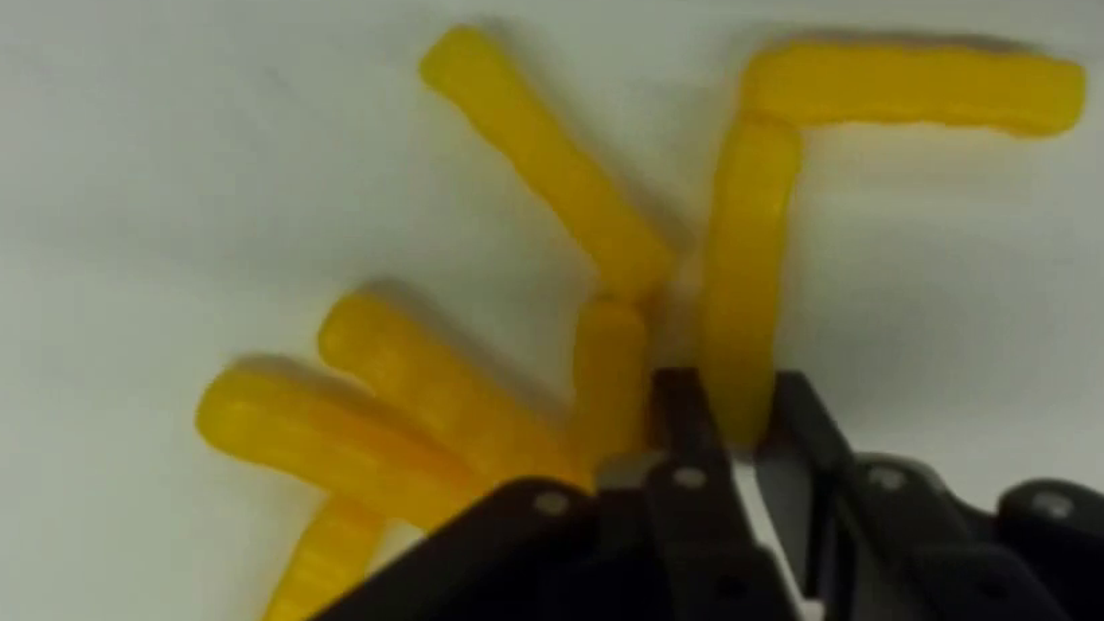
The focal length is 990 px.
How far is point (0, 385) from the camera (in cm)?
18.0
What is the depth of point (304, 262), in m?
0.17
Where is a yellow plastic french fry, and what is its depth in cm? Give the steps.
Position in the image: (288, 425)
Edge pixels: (324, 489), (357, 404)
Size in the image = √((357 − 324)² + (489 − 404)²) = 91 px
True size ≈ 1.6 cm
Distance from the camera = focal length × true size ÷ size in the image = 990 × 1.6 ÷ 91 = 17.4 cm
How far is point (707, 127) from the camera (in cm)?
16.7
